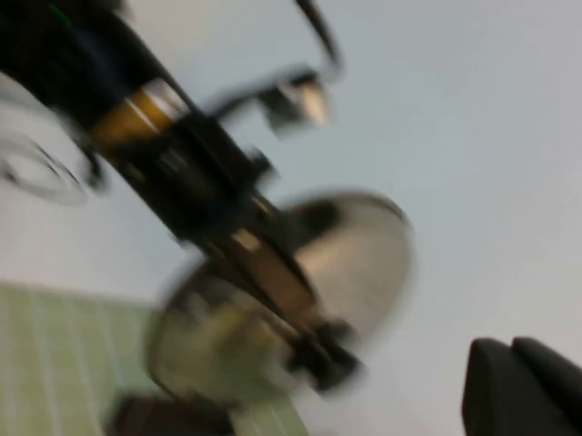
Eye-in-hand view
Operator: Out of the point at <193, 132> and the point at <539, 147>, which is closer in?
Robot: That's the point at <193, 132>.
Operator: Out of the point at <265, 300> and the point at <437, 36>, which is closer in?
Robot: That's the point at <265, 300>.
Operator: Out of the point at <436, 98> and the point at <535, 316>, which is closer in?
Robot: That's the point at <535, 316>.
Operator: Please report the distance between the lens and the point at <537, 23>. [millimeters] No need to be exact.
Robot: Its depth is about 628 mm.
